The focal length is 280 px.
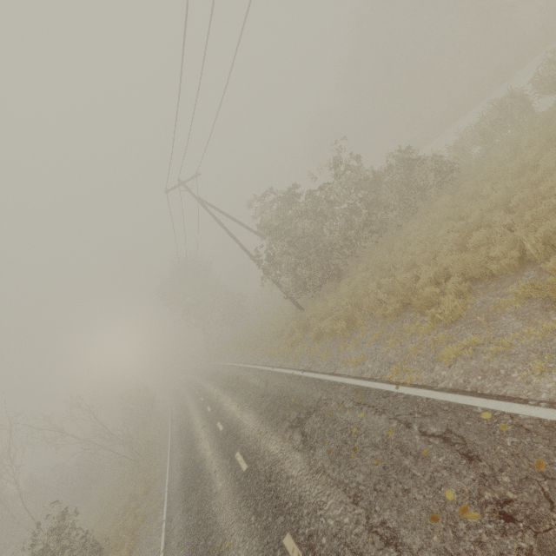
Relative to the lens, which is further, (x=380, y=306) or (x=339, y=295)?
(x=339, y=295)

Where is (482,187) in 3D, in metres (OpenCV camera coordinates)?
(7.85, -3.49, 10.67)

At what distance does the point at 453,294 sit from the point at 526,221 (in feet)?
8.91

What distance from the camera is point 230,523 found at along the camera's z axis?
23.6ft

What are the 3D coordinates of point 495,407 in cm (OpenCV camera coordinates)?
(335, 200, 429)

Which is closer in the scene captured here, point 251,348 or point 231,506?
point 231,506

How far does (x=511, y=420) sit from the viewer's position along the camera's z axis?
3.98 metres

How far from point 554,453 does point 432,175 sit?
42.5ft

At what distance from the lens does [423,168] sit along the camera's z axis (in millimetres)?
14234

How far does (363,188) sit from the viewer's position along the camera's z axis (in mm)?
14984

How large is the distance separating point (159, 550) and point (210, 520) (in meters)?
3.63

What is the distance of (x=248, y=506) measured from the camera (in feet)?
23.2

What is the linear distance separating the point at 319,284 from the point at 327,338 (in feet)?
16.8

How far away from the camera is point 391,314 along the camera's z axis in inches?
356

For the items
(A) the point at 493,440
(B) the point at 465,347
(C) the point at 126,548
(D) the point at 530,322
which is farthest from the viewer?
(C) the point at 126,548

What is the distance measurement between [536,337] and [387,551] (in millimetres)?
4151

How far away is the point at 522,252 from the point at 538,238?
747 mm

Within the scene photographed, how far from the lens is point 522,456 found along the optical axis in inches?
139

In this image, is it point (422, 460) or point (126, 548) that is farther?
point (126, 548)

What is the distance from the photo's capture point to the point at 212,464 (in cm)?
1100

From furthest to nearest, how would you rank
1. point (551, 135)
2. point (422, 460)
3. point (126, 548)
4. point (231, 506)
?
point (126, 548), point (551, 135), point (231, 506), point (422, 460)

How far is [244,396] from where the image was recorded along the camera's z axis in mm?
14383

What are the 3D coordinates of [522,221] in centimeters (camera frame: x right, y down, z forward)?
(649, -151, 738)
